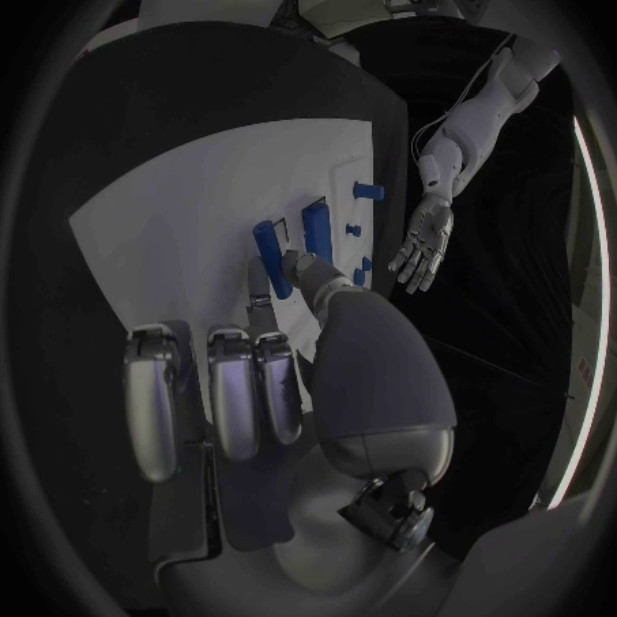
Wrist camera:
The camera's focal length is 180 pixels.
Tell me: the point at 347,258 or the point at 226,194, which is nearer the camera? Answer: The point at 226,194.
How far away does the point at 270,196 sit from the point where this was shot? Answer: 5.9 inches.
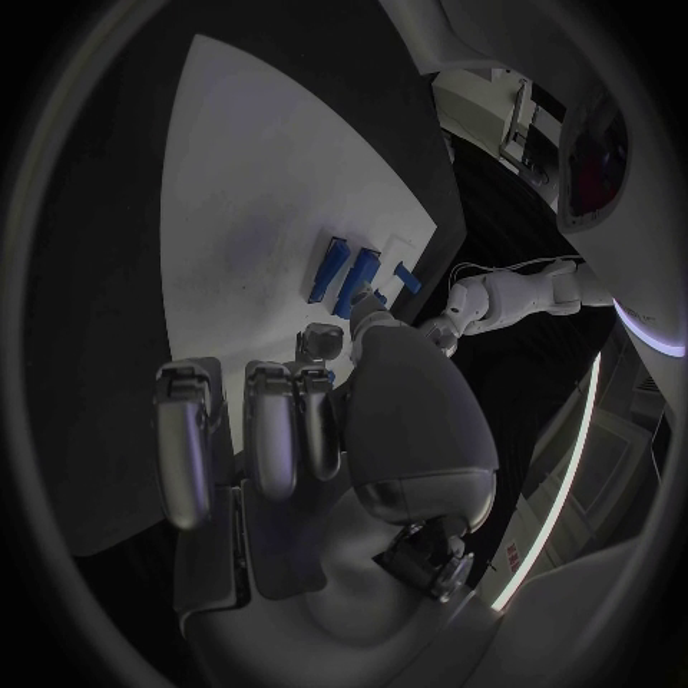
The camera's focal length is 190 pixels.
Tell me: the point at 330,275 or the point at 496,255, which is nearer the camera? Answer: The point at 330,275.
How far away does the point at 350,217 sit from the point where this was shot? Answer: 6.5 inches.
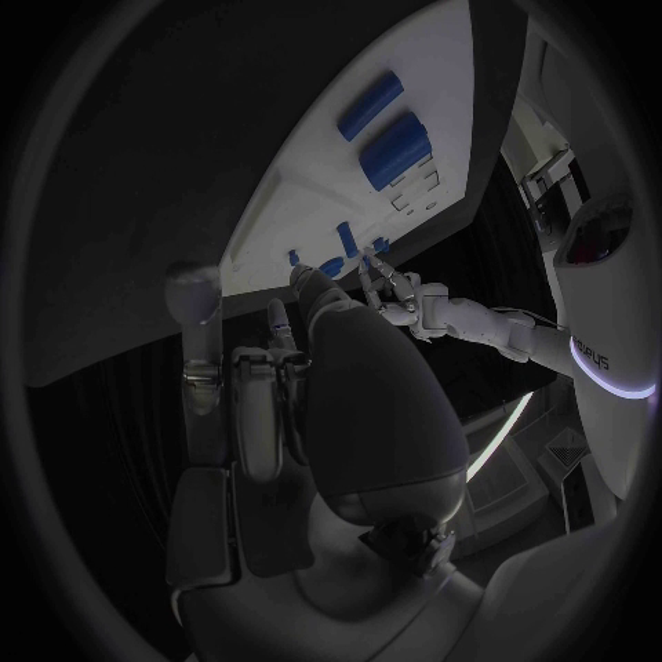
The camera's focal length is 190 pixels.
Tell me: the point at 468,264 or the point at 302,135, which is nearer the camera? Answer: The point at 302,135.
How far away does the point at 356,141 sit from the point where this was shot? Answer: 4.7 inches.
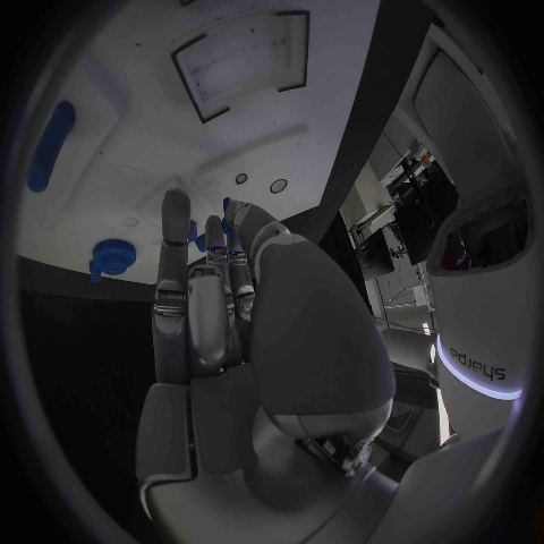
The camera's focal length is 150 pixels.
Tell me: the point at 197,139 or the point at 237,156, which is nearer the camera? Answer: The point at 197,139.
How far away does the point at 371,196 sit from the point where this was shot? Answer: 47.5 inches.
